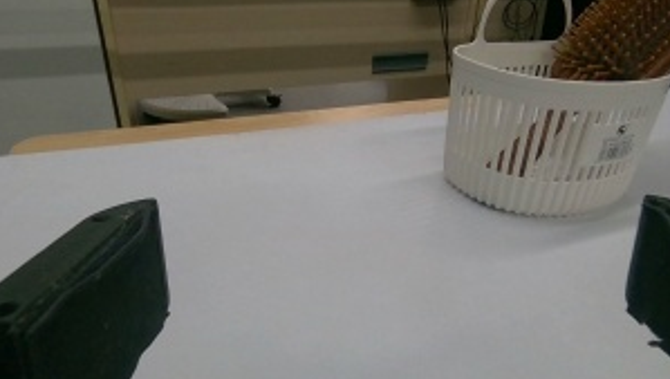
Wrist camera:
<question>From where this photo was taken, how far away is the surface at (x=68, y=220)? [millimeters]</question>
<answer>The camera is 323 mm from the surface at (x=68, y=220).</answer>
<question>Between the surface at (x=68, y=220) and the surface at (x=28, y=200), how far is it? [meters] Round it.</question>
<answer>Around 0.05 m, point to point.</answer>
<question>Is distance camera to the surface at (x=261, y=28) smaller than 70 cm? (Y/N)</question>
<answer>N</answer>
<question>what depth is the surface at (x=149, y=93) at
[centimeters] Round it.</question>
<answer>Maybe 142 cm.</answer>
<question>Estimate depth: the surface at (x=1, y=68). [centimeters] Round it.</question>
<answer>121 cm.</answer>
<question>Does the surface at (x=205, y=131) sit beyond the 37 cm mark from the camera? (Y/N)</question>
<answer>Y</answer>
